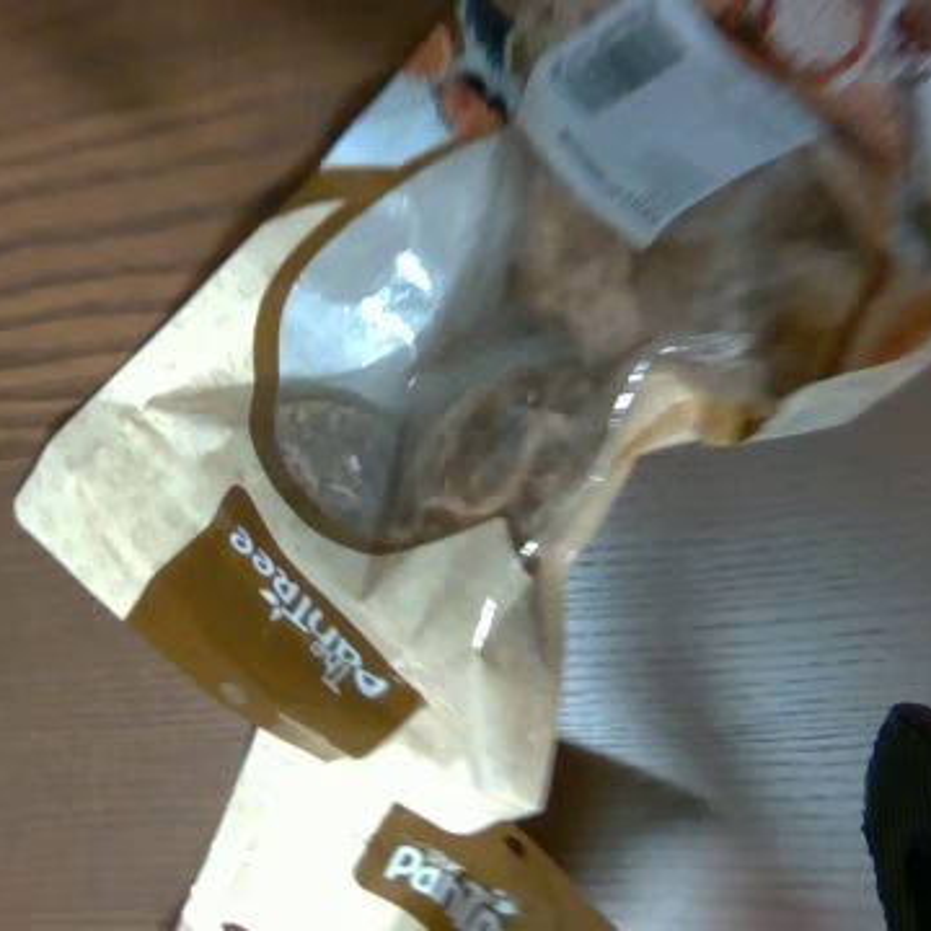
Q: Looking at the image, is the beige snack packet located at (647, 275) situated on the gripper's left or right? Answer in a sentence.
A: To reach the beige snack packet located at (647, 275), the hand has to go right.
Q: Guess how far the beige snack packet located at (647, 275) is from the lens. No need to be exact. Answer in a sentence.
A: The beige snack packet located at (647, 275) sits 15 centimetres from the camera.
